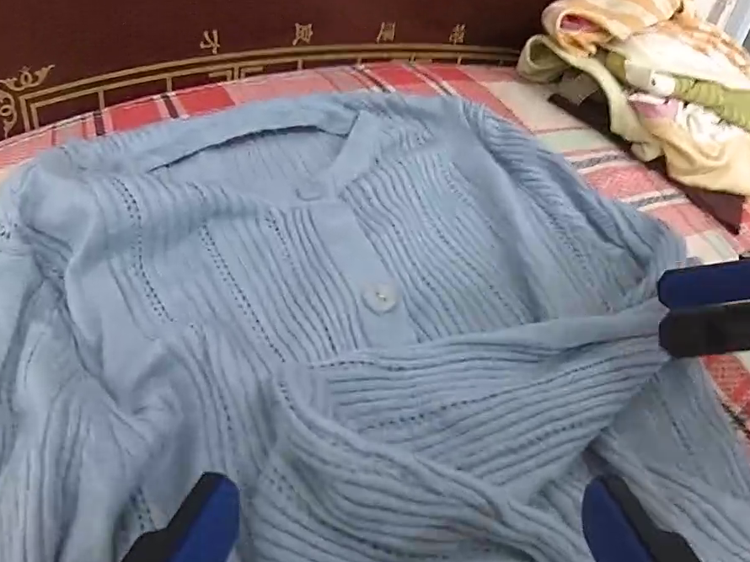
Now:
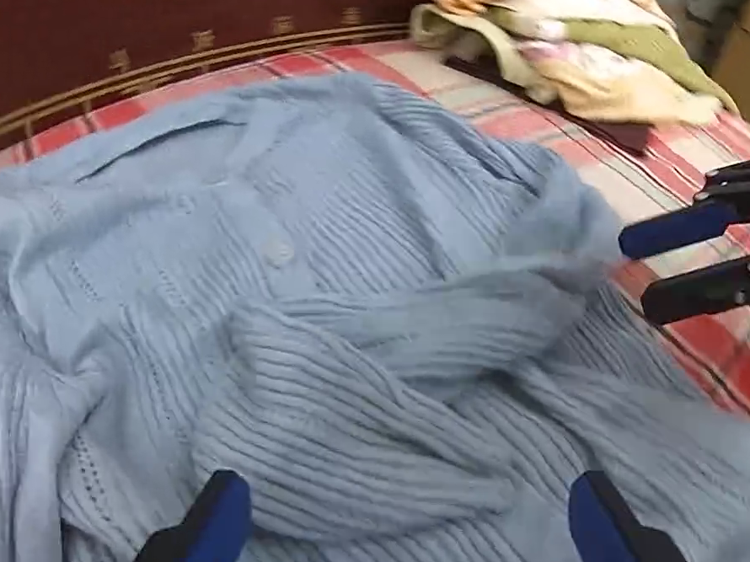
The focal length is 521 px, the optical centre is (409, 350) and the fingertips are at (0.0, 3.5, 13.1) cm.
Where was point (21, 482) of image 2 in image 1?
[69, 533]
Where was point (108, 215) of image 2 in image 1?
[185, 219]
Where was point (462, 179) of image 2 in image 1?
[570, 237]
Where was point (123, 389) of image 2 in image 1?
[192, 435]
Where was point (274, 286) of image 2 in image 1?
[370, 333]
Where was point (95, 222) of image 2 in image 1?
[171, 225]
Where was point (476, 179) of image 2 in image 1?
[584, 240]
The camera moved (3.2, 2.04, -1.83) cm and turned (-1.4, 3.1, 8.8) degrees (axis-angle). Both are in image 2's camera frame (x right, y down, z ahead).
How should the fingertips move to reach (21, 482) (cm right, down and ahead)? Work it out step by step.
In image 1: (69, 533)
Lens distortion: too large to triangulate
Depth by eye: about 12.4 cm
Right of the camera: about -12.0 cm
Down from the camera: about 4.1 cm
From the fingertips = (right, down, depth) - fingertips = (-12.0, 4.1, 12.4) - (0.0, 3.5, 13.1) = (-12.0, 0.6, -0.7) cm
If I closed now, would that point be between the fingertips? no
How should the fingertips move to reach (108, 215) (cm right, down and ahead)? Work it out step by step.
In image 1: (185, 219)
Lens distortion: too large to triangulate
Depth by eye: about 21.7 cm
Right of the camera: about -14.7 cm
Down from the camera: about -6.6 cm
From the fingertips = (right, down, depth) - fingertips = (-14.7, -6.6, 21.7) - (0.0, 3.5, 13.1) = (-14.7, -10.1, 8.6) cm
If I closed now, would that point be between the fingertips? no
